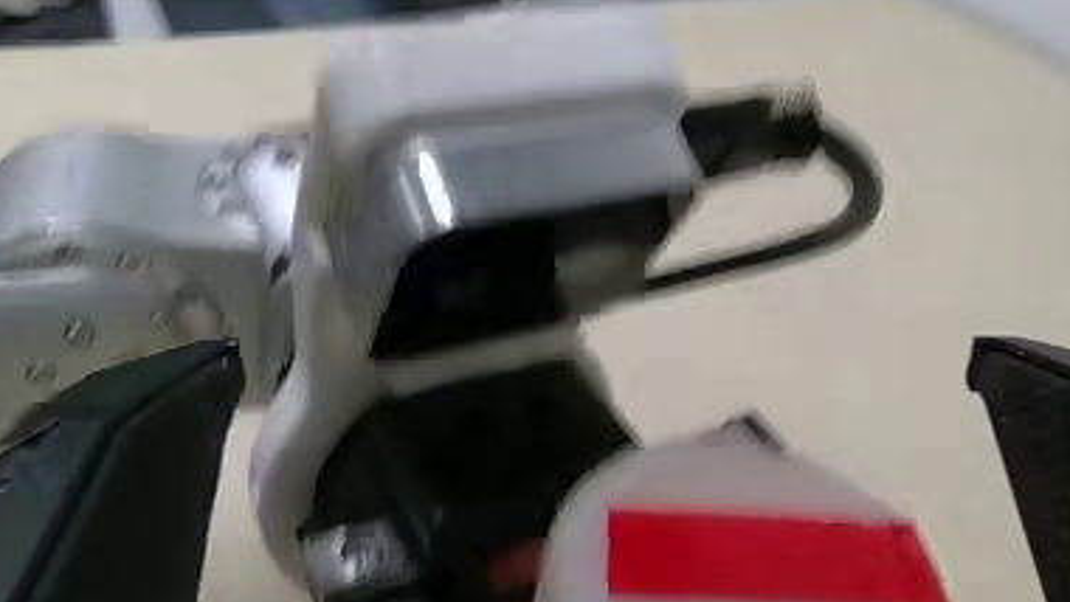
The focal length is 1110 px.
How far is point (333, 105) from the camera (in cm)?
13.9
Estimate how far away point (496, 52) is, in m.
0.140
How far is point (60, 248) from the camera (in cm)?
21.0
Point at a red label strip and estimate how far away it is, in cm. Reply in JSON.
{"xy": [668, 555], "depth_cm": 10.7}
